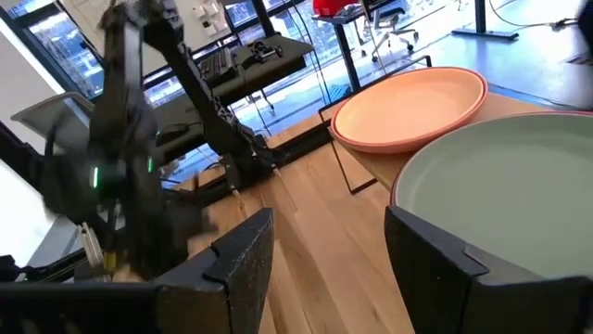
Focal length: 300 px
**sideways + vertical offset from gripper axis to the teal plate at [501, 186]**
right by 16.6 centimetres / down by 5.4 centimetres

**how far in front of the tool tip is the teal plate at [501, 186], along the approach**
roughly 14.6 centimetres

